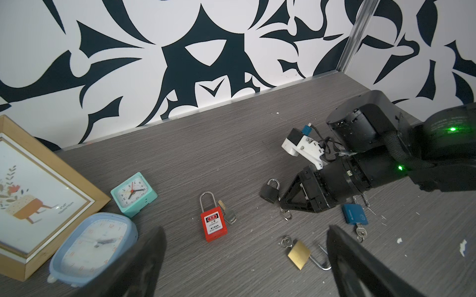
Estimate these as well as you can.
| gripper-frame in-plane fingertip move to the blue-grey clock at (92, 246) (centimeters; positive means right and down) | -24.0, 17.0 |
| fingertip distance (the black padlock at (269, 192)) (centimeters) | 27.1 |
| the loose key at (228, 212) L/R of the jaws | left |
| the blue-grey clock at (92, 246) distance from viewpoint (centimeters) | 26.4 |
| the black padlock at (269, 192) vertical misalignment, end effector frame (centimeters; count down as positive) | 16.1 |
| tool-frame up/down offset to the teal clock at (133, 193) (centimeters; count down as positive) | 14.4 |
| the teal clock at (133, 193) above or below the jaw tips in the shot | above |
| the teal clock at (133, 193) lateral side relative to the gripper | left |
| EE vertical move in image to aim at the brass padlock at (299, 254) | down |
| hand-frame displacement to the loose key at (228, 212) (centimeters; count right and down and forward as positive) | -2.8, 18.2, 18.0 |
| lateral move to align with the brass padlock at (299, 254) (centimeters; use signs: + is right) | 9.7 |
